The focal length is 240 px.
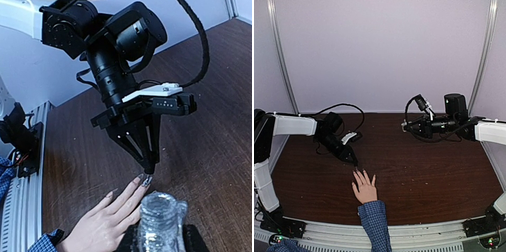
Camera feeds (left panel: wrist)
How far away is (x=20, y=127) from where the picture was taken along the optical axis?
576mm

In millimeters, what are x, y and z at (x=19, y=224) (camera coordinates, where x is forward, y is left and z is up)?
(461, 240, -217)

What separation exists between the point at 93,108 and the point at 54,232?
14.11 inches

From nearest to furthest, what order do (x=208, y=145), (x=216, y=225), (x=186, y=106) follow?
(x=186, y=106) < (x=216, y=225) < (x=208, y=145)

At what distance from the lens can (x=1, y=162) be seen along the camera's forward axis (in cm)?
59.6

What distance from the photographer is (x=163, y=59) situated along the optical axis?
2.194 ft

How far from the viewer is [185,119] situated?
0.465 m

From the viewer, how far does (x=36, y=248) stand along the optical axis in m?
0.330

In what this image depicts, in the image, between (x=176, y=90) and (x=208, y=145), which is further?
(x=208, y=145)

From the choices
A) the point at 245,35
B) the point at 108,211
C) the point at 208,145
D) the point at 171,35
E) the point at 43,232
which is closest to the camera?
the point at 108,211

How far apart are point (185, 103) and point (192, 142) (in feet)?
0.534

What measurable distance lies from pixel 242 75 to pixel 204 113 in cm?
13.6

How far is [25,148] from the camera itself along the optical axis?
0.603 meters

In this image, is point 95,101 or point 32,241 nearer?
point 32,241

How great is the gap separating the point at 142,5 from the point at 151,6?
0.437m

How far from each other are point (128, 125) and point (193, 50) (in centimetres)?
41.8

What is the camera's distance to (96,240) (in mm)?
334

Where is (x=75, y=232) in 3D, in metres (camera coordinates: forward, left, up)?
(0.356, 0.085, -0.173)

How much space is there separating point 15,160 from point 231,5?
85.0 centimetres

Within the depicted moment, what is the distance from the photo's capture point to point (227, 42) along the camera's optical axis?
0.591 meters

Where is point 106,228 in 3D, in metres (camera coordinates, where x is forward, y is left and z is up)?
(0.340, 0.033, -0.156)

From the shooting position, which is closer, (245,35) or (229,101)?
(229,101)

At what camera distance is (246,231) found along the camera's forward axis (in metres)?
0.269
